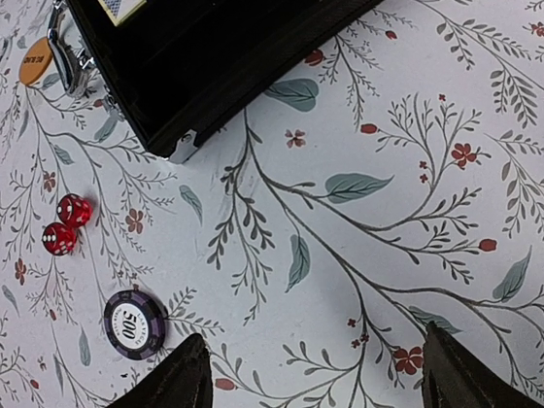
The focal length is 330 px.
The red die at (59, 236) is located 17.0 centimetres from the end effector's fingertips.
